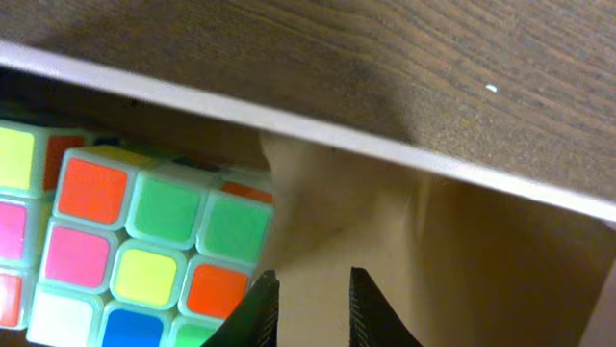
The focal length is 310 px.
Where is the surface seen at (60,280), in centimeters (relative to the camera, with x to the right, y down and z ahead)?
(-7.8, 3.5, 9.8)

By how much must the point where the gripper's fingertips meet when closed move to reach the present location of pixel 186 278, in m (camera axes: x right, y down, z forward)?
(-0.039, 0.000, 0.007)

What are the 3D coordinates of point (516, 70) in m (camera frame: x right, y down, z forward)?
(0.099, -0.048, 0.145)

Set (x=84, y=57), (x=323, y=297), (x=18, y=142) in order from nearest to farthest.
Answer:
(x=18, y=142)
(x=84, y=57)
(x=323, y=297)

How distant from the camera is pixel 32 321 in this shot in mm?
100

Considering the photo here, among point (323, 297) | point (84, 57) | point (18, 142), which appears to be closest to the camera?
point (18, 142)

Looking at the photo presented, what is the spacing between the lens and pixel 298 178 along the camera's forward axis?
0.479ft

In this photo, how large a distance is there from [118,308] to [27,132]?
0.204 feet

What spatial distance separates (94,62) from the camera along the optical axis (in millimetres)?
131

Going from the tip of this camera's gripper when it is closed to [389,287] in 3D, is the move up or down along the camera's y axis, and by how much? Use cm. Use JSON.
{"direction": "down", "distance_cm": 2.3}

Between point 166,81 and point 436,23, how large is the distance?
0.401 feet

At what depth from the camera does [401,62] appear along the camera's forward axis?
141 millimetres

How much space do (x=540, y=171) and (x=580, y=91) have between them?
42 millimetres

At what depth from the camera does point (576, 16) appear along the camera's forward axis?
0.14 metres

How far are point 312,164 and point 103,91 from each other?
96 mm

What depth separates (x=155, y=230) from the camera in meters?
0.10

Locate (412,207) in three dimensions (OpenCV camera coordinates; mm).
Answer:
(52, 17, 153)

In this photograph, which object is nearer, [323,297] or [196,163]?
[196,163]

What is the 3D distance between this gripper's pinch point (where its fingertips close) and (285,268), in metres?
0.06

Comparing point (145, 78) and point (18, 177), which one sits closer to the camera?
point (18, 177)

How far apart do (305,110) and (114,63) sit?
8.4 centimetres

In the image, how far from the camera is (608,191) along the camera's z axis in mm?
158

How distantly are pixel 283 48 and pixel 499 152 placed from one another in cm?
11.3

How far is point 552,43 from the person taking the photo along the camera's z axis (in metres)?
0.14

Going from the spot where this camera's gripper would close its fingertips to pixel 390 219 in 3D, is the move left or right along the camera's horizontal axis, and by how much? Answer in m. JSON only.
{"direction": "right", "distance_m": 0.042}

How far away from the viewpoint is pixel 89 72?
13.1 cm

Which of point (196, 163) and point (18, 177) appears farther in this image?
point (196, 163)
